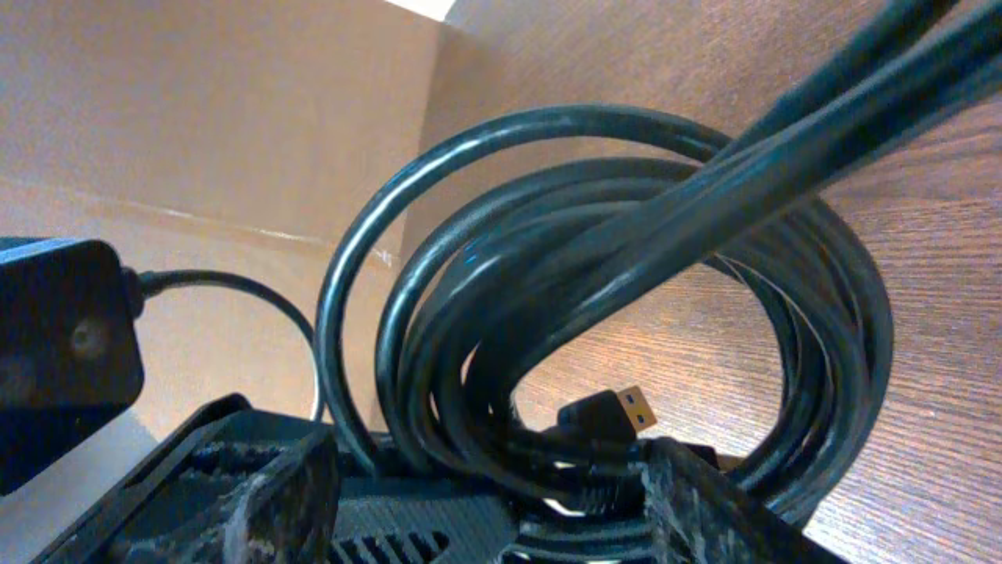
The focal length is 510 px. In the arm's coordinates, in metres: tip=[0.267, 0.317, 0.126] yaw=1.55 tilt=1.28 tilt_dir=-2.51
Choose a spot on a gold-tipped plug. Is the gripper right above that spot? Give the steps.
Gold-tipped plug: pixel (617, 411)
Where the gripper would land: (918, 487)
Error right in the picture ≈ -0.016 m
Error up in the picture ≈ 0.017 m
Picture right, in the arm's axes = (cos(yaw), sin(yaw)) = (cos(1.55), sin(1.55)) = (0.021, 1.000)
Picture up, in the arm's axes = (-sin(yaw), cos(yaw)) = (-1.000, 0.021)
Move = error right · picture right + error up · picture up = -0.016 · (0.021, 1.000) + 0.017 · (-1.000, 0.021) = (-0.017, -0.016) m
New position = tip + move = (0.267, 0.317) + (-0.017, -0.016) = (0.250, 0.301) m
Distance to move = √((-0.017)² + (-0.016)²) = 0.023 m
Lined up (within 0.02 m)? 0.023 ≥ 0.02, so no
